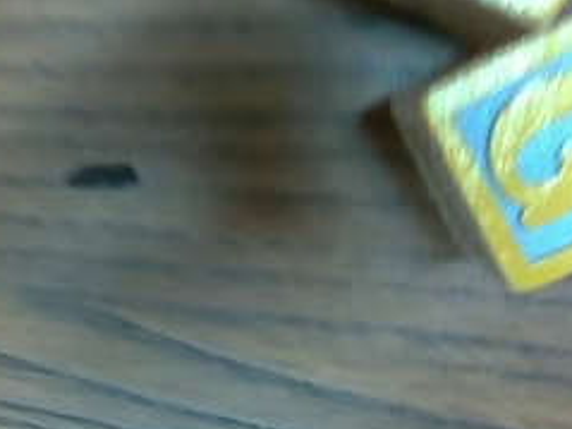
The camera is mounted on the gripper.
1. What's the z-distance of point x=53, y=154 from the camera?
5.4 in
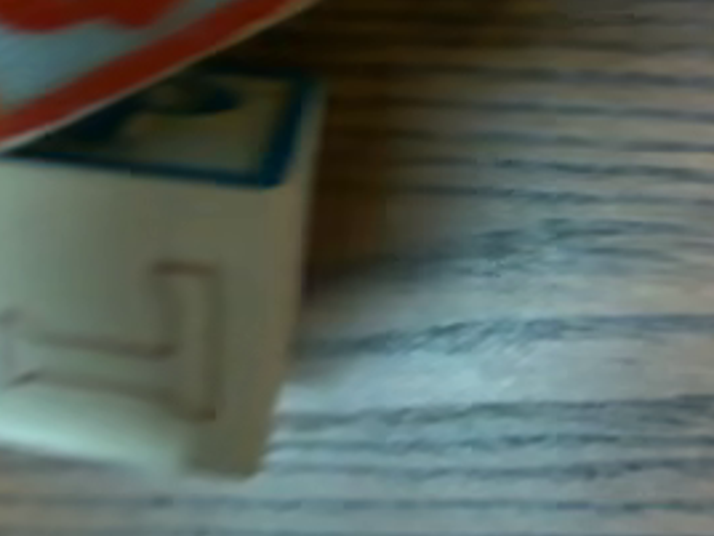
2. What's the z-distance of point x=235, y=254 from the camera?
2.7 in
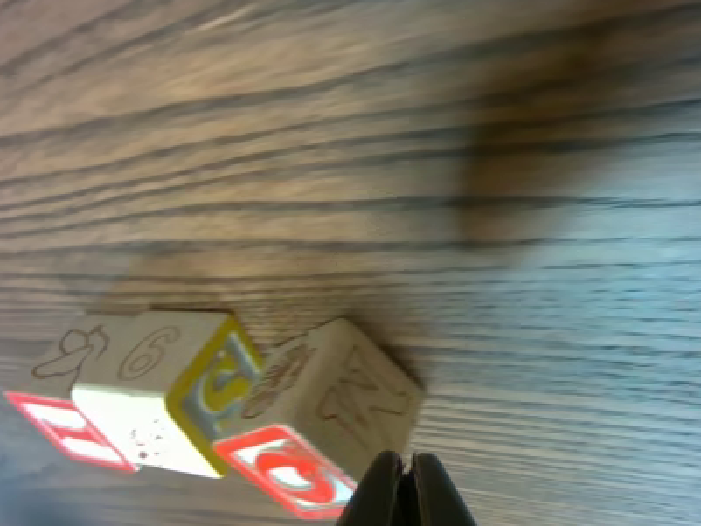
3. What's the z-distance of point x=434, y=58 from the camera?
3.2 in
